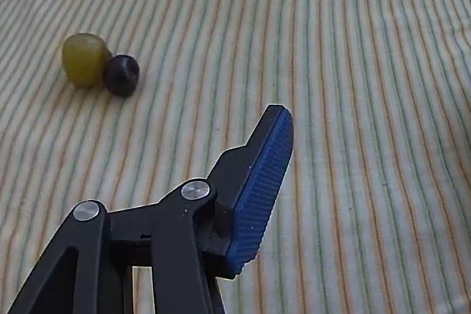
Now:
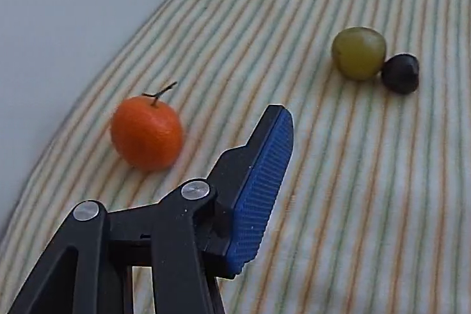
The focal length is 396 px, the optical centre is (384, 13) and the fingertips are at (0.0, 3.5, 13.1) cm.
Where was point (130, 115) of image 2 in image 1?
out of view
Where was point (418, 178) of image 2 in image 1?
[125, 185]
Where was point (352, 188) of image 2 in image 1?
[65, 197]
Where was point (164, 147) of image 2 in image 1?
out of view
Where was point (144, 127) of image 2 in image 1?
out of view
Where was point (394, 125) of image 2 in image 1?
[110, 130]
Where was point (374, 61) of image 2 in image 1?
[92, 66]
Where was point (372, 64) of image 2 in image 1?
[90, 69]
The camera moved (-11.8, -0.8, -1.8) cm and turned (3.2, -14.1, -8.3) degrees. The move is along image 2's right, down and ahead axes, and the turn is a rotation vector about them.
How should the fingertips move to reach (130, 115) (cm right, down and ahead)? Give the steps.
In image 1: out of view, so can't triangulate
Depth by eye: about 14.9 cm
Right of the camera: about -11.6 cm
Down from the camera: about 4.7 cm
Offset = (right, down, depth) - fingertips = (-11.6, 4.7, 14.9) - (0.0, 3.5, 13.1) = (-11.6, 1.2, 1.8) cm
Is that point where the fingertips would close? no
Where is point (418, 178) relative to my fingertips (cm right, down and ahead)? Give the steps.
In image 1: (125, 185)
Lens distortion: too large to triangulate
Depth by eye: about 19.3 cm
Right of the camera: about 1.8 cm
Down from the camera: about 8.6 cm
Offset = (right, down, depth) - fingertips = (1.8, 8.6, 19.3) - (0.0, 3.5, 13.1) = (1.8, 5.1, 6.2) cm
Is that point where the fingertips would close? no
